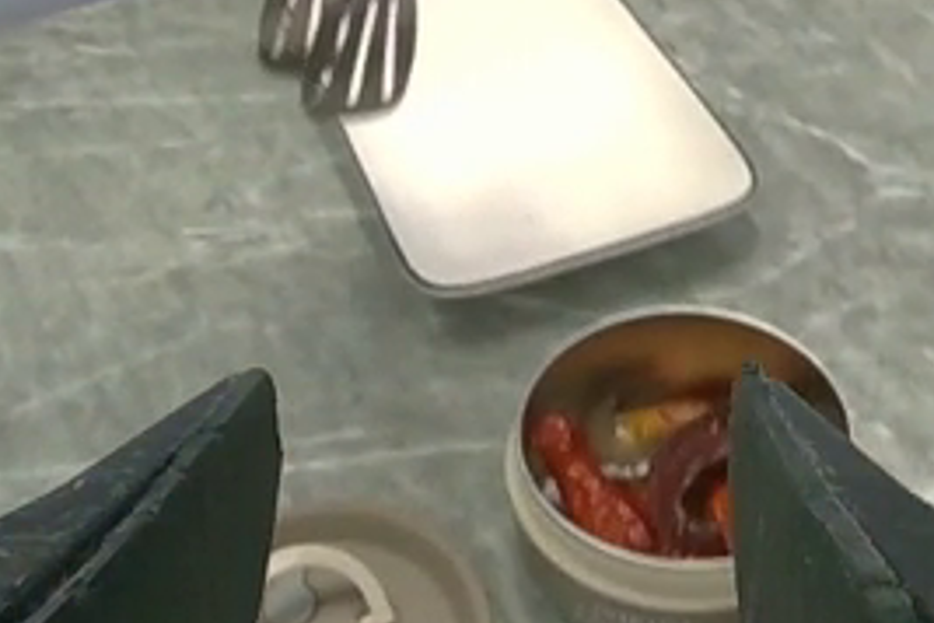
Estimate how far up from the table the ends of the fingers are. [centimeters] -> The drop is 29.0 cm.
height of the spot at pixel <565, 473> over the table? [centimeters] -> Its height is 3.7 cm.
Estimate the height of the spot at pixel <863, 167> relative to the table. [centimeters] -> It's 0.0 cm up.
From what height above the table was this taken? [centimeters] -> The camera is at 40.4 cm.
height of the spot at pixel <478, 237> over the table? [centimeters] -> It's 1.9 cm up.
